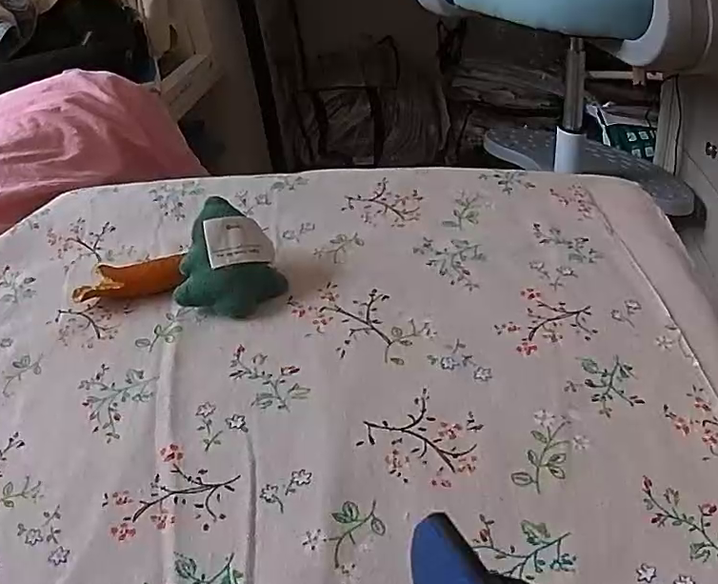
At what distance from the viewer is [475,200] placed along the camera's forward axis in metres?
0.41

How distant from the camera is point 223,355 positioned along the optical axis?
11.78 inches

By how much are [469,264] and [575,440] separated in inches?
5.33

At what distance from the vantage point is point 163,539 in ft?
0.69

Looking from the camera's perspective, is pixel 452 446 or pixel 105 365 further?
pixel 105 365

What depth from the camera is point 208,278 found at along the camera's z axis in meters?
0.32

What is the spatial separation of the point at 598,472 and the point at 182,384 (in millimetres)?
204

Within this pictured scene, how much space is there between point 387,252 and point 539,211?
0.12m

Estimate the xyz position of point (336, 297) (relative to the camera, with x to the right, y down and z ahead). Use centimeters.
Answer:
(-1.3, 0.3, 33.2)

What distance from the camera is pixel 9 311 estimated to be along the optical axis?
335mm

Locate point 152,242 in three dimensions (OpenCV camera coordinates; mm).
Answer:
(-142, -36, 390)

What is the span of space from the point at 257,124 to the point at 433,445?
104.8 cm

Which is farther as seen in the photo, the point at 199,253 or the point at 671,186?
the point at 671,186

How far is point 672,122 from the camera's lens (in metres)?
0.99

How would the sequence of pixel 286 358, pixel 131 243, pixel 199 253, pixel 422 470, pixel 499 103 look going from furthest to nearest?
pixel 499 103 > pixel 131 243 > pixel 199 253 > pixel 286 358 > pixel 422 470

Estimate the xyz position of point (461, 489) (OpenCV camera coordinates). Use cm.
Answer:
(4.5, 7.8, 23.0)

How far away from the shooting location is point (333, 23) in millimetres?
1440

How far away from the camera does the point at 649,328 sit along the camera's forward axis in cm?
30.0

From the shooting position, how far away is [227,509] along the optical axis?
224 millimetres

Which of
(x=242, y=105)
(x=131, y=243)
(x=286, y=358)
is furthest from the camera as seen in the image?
(x=242, y=105)

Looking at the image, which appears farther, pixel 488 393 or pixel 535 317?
pixel 535 317

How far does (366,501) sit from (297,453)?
39 millimetres

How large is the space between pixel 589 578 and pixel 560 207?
266 mm
